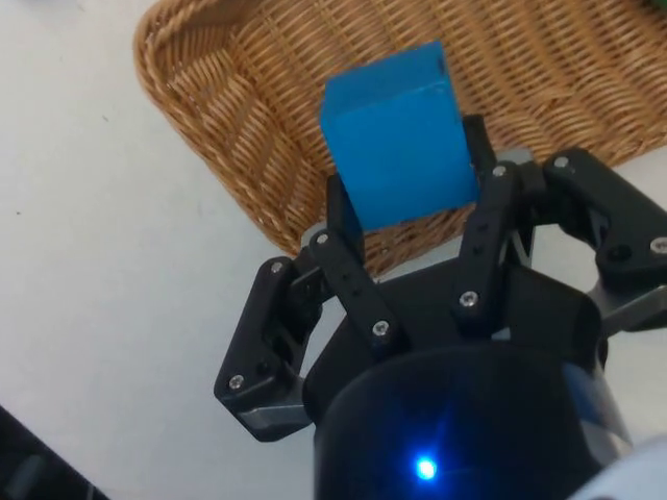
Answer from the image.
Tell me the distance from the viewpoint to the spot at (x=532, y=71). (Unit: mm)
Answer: About 356 millimeters.
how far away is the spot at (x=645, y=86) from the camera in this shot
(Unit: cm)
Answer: 33.5 centimeters.
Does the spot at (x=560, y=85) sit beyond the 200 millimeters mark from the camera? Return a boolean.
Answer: True
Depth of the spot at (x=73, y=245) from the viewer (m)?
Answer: It's 0.479 meters away.
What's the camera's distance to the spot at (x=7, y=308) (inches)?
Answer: Roughly 20.6 inches.
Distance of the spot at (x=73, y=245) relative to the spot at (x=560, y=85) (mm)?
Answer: About 355 millimeters, straight-line.
